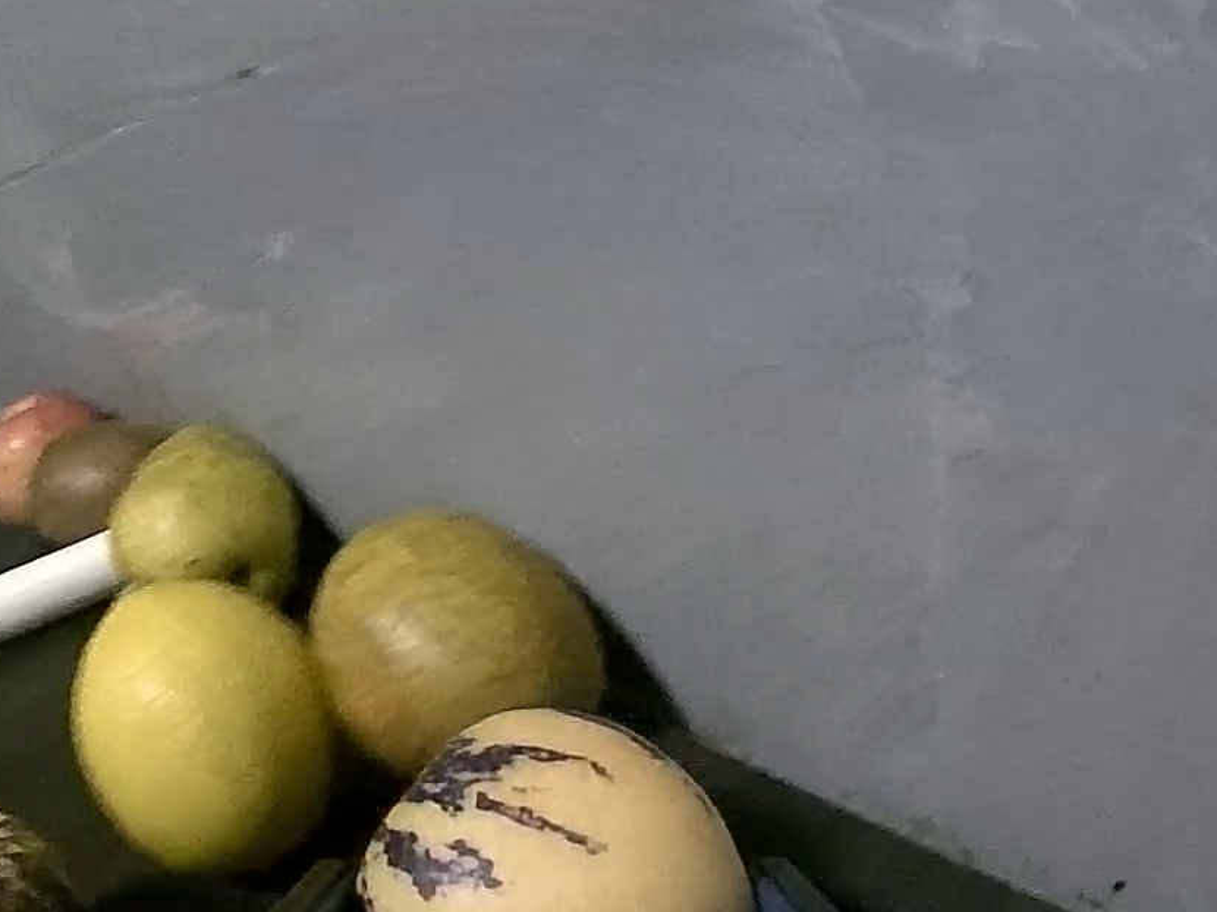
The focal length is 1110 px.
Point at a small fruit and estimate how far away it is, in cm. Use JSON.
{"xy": [194, 698], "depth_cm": 20.0}
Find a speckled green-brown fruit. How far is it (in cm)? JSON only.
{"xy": [439, 625], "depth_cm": 19.9}
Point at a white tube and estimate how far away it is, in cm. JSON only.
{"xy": [40, 593], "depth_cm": 34.4}
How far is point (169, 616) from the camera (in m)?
0.207
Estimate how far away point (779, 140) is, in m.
0.123
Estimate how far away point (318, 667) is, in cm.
21.2
